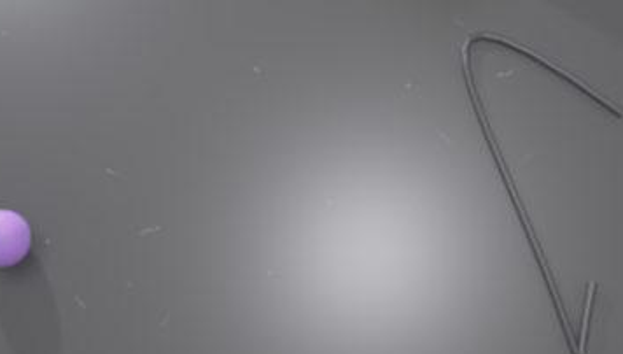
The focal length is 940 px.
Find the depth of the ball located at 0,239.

69.3 centimetres

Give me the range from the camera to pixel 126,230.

74.0 centimetres

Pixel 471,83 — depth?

78.0 centimetres

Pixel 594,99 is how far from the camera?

78.2 centimetres

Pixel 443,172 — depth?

76.2 centimetres

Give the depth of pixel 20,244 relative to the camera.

70.2 centimetres

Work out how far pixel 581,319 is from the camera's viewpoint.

72.3 centimetres

